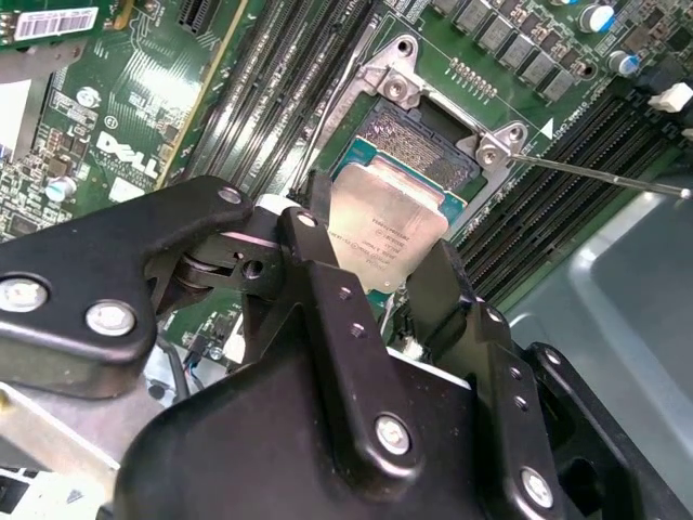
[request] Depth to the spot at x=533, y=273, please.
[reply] Maybe 20.5 centimetres.
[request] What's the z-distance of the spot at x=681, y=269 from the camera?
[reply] 15.7 centimetres from the camera.
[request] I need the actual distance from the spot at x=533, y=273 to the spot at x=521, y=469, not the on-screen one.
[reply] Just about 15.2 centimetres.
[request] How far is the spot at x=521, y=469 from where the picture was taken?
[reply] Its depth is about 6.9 centimetres.
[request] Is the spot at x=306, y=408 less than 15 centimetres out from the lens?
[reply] yes
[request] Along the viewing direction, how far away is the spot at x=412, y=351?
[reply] It's roughly 21.2 centimetres from the lens.
